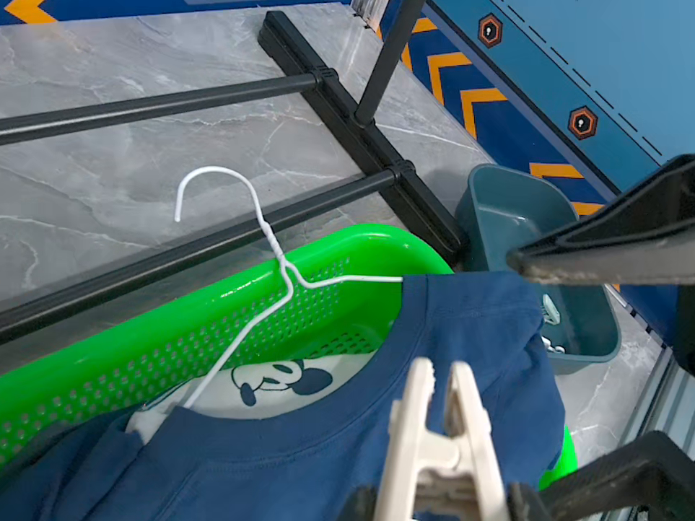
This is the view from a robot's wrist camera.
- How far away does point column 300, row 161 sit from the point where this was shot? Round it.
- 57 cm.
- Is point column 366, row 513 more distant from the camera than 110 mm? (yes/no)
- No.
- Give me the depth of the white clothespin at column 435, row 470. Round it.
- 9 cm.
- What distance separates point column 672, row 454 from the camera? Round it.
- 15 cm.
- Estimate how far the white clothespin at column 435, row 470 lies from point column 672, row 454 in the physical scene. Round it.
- 12 cm.
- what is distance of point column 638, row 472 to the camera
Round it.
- 15 cm.
